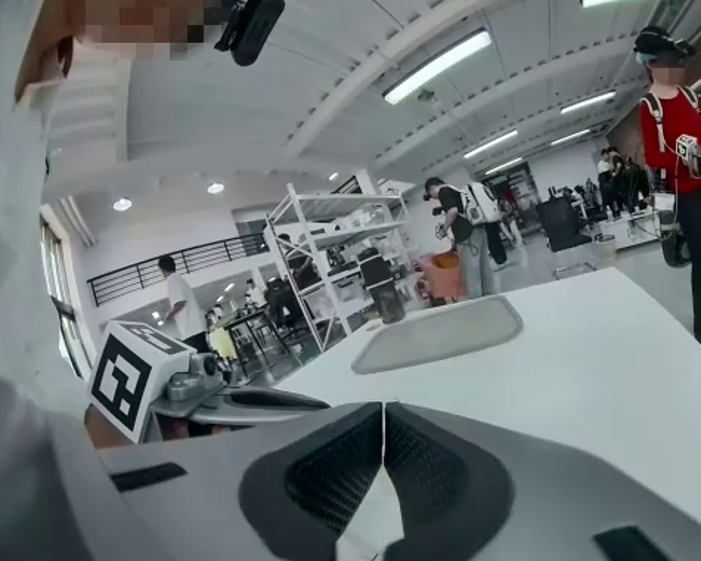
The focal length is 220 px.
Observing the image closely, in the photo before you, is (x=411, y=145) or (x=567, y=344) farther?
(x=411, y=145)

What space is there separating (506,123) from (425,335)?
19.214ft

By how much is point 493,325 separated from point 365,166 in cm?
416.1

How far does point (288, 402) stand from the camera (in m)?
0.196

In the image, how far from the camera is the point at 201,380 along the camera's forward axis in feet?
0.560

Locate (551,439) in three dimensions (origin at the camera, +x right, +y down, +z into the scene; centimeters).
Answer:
(17.5, 14.3, 12.2)

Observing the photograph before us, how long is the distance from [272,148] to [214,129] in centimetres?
82.2

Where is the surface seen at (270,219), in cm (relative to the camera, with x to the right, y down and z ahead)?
(-91.4, -69.5, 249.4)

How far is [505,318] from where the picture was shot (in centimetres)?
37.5

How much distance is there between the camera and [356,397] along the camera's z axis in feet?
1.204

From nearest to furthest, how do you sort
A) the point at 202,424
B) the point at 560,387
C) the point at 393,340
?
the point at 202,424 < the point at 560,387 < the point at 393,340

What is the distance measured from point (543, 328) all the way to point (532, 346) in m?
0.057

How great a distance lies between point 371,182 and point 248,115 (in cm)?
231.0

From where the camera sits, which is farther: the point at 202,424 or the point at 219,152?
the point at 219,152

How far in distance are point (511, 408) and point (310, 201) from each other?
2478 mm

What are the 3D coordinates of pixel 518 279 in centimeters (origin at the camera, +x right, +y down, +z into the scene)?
(253.0, -3.9, 279.5)

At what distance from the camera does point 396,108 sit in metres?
2.757

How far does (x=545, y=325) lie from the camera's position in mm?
291

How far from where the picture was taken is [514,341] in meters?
0.298

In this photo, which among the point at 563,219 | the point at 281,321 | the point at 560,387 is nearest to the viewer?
the point at 560,387

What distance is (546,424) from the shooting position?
139 mm

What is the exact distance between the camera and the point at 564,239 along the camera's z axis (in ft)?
6.430

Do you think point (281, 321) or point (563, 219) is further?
point (281, 321)
